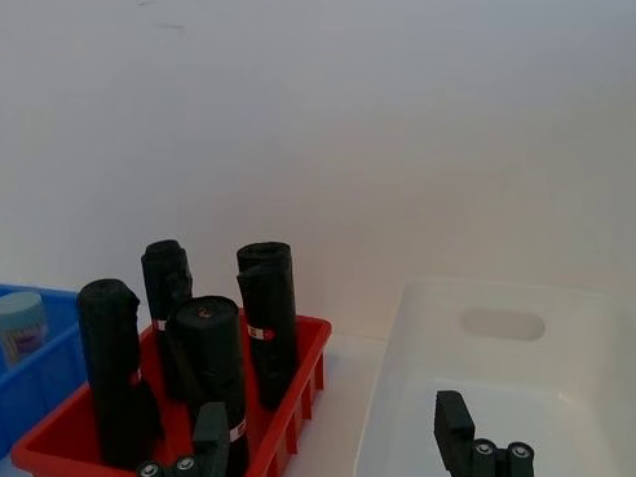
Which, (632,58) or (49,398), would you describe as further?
(49,398)

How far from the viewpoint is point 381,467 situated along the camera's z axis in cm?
39.8

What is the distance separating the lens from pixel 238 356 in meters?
0.344

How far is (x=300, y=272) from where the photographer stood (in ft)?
2.003

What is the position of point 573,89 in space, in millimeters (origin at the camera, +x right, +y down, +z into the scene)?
(232, -135, 463)

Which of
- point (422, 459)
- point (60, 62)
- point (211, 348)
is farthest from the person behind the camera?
point (60, 62)

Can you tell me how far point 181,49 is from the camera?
1.834 feet

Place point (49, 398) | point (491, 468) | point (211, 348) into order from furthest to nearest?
point (49, 398), point (211, 348), point (491, 468)

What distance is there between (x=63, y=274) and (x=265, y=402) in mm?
405

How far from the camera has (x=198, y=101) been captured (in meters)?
0.573

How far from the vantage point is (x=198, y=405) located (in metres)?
0.337

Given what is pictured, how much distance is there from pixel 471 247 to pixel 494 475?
1.398 ft

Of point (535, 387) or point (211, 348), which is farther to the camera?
point (535, 387)

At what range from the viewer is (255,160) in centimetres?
57.8

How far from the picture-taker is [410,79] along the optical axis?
0.502 m

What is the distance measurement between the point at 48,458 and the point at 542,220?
47.4 cm

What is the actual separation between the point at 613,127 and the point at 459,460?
429mm

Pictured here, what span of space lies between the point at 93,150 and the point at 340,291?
1.152 ft

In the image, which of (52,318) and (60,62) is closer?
(52,318)

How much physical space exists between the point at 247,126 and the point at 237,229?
4.91 inches

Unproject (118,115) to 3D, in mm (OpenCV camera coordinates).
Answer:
(-237, -146, 608)

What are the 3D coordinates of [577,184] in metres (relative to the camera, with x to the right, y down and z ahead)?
(0.250, -0.052, 0.489)

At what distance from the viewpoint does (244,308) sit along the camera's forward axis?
450 mm
